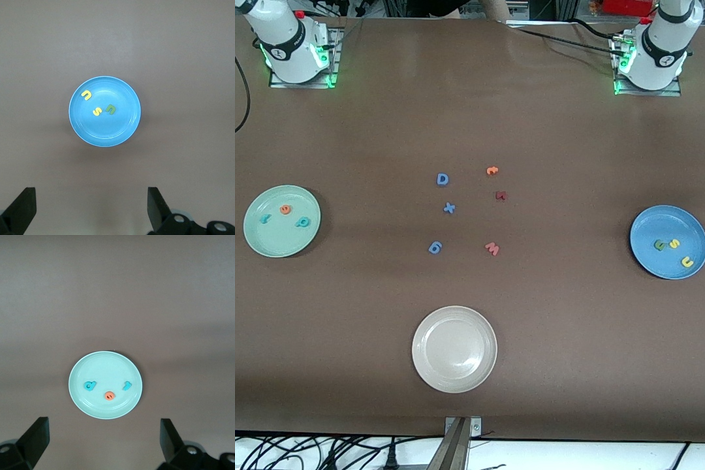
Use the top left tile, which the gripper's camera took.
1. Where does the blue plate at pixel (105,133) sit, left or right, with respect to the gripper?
Looks like right.
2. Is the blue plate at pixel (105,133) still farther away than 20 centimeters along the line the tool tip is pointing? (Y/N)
Y
